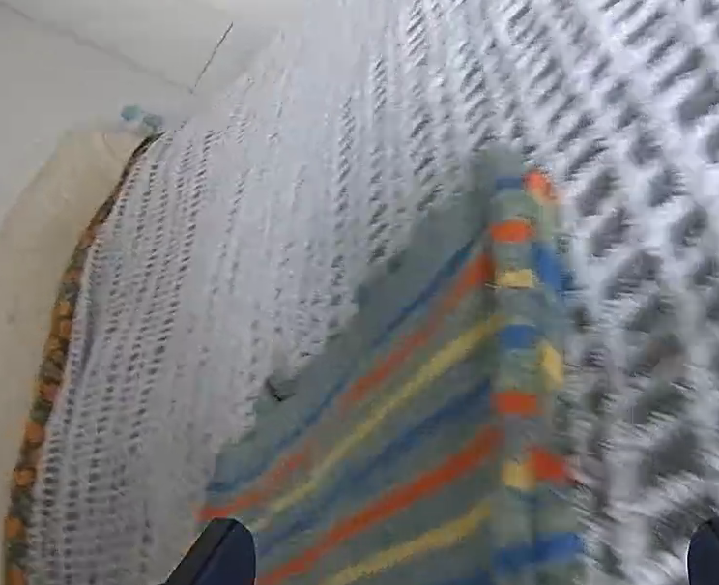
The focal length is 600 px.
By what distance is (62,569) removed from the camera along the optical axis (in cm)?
78.4

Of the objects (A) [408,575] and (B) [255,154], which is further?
(B) [255,154]

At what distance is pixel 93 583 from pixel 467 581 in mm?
772

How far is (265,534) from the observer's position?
0.362 metres

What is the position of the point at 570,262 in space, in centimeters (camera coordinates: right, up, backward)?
(8.3, 1.3, -22.6)

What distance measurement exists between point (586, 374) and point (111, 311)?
1089 mm

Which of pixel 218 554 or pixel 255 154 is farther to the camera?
pixel 255 154

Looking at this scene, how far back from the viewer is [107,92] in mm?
2228

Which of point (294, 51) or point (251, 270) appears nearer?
point (251, 270)

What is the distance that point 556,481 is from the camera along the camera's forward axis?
18.8 cm

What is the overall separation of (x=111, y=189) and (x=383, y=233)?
4.580 feet

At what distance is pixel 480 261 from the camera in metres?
0.265

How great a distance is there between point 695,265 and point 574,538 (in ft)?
0.318

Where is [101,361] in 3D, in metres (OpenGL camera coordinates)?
(-0.482, -0.113, -1.034)

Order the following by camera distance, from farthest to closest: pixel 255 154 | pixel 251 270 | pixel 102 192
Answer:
pixel 102 192
pixel 255 154
pixel 251 270

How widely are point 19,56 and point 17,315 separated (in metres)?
1.477

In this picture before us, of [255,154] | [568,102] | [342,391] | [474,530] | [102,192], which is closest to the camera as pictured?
[474,530]

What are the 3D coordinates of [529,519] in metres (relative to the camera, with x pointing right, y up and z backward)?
(0.055, -0.076, -0.184)

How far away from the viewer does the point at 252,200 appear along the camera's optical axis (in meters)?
0.821

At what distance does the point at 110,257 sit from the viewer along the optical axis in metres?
1.250

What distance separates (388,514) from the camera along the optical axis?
257 millimetres

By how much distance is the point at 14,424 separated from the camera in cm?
109.4

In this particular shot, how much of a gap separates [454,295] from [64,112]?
2293 millimetres
